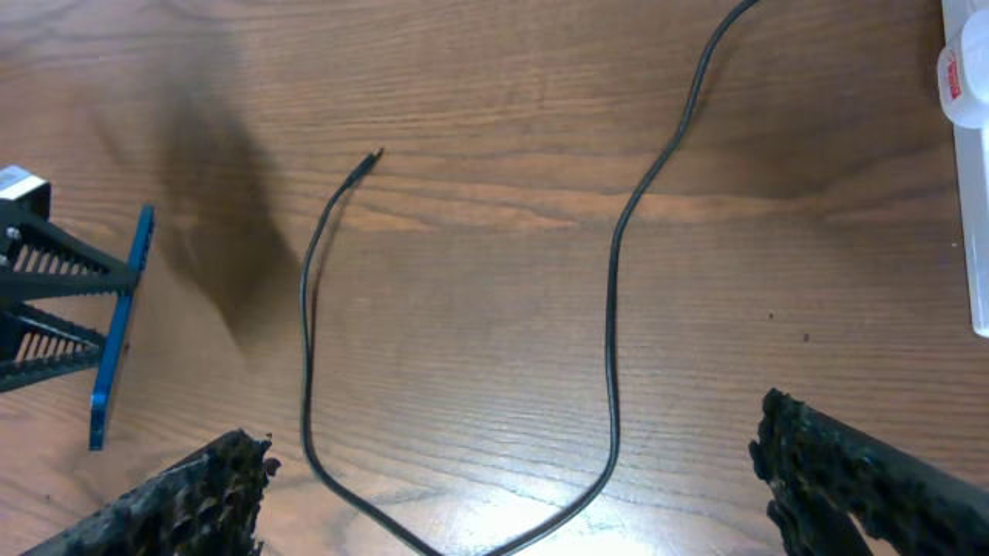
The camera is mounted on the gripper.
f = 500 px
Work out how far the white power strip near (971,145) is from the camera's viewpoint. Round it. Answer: 25 cm or so.
